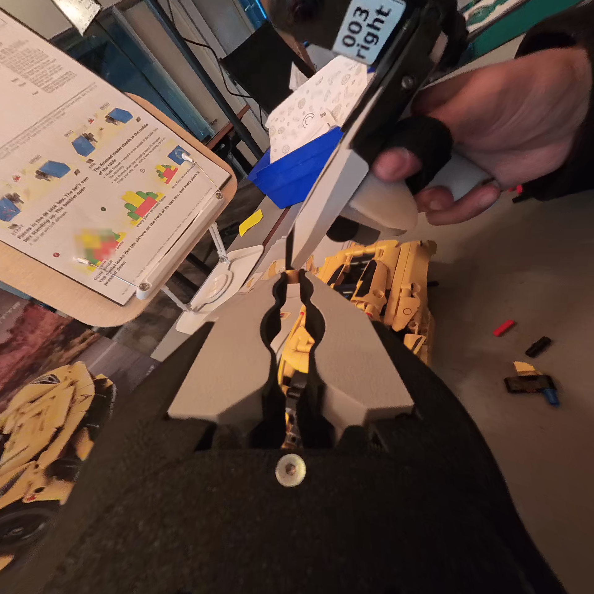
Range to the spot at (x=365, y=283)? ~8.2 inches
Depth reading at the stand at pixel (x=96, y=179)? ~14.3 inches
Which object, the spot at (x=119, y=204) or the spot at (x=484, y=171), has more distance to the camera? The spot at (x=119, y=204)
how much further back is the blue bin at pixel (x=295, y=173) compared to the partly built yellow car at pixel (x=385, y=289) ~10.7 inches
